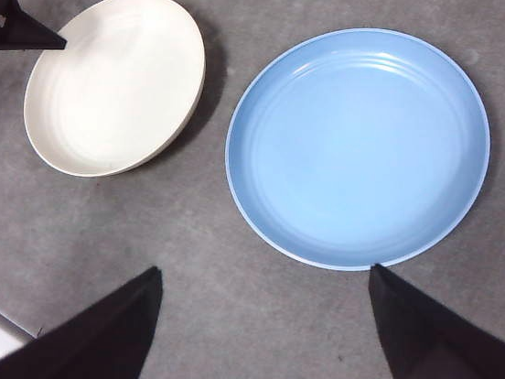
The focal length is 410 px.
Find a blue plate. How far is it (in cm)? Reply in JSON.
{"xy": [359, 144], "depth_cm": 33.8}
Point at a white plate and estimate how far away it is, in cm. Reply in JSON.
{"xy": [108, 101], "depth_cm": 42.2}
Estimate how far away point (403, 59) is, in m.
0.340
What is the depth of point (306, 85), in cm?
36.5
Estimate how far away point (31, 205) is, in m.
0.420
